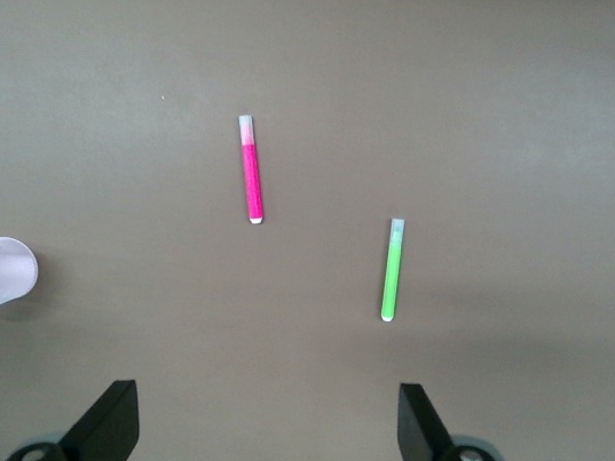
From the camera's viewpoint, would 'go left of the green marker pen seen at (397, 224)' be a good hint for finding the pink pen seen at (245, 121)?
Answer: yes
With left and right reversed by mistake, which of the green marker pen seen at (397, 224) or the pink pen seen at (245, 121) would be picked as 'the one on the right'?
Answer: the pink pen
